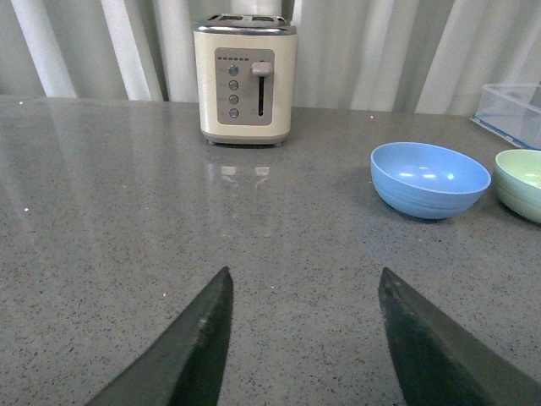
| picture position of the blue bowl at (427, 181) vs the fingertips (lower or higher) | higher |
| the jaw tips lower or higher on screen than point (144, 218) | lower |
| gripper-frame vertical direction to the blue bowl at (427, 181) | down |
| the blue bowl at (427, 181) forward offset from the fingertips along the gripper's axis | 0.35 metres |
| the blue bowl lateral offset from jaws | 0.21 metres right |
